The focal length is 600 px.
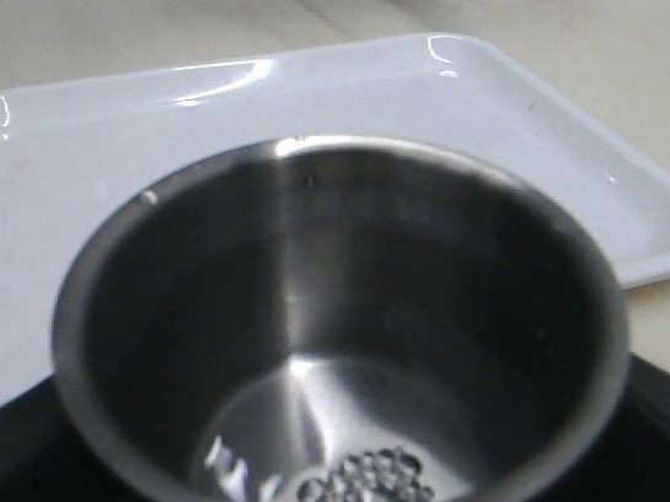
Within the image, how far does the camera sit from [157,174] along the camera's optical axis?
245 millimetres

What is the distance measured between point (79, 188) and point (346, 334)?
0.150 meters

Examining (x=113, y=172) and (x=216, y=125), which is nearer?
(x=113, y=172)

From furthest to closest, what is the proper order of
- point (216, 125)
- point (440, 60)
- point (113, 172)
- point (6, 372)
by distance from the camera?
point (440, 60)
point (216, 125)
point (113, 172)
point (6, 372)

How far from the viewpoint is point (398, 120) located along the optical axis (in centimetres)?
27.7

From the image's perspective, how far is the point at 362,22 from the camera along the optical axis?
0.378 m

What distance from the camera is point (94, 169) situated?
0.815 feet

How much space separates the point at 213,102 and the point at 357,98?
0.070m

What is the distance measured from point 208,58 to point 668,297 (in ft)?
0.842

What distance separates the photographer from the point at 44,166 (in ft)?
0.820

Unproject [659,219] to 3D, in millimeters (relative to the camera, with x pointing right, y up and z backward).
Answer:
(113, 11, -218)

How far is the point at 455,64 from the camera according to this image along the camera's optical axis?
31.6cm

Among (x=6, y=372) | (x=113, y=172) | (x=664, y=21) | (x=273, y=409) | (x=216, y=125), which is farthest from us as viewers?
(x=664, y=21)

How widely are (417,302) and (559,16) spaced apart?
0.321m

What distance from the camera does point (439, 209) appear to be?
12.1cm

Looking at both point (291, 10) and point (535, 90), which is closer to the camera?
point (535, 90)

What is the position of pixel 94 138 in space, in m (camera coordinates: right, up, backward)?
(-0.108, 0.051, -0.266)

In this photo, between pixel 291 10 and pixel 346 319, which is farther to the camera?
pixel 291 10

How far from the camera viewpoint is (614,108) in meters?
0.289

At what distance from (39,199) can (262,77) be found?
4.92 inches

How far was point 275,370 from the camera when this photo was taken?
0.138m

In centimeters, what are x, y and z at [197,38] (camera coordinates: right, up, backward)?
(-8.4, 12.9, -35.9)
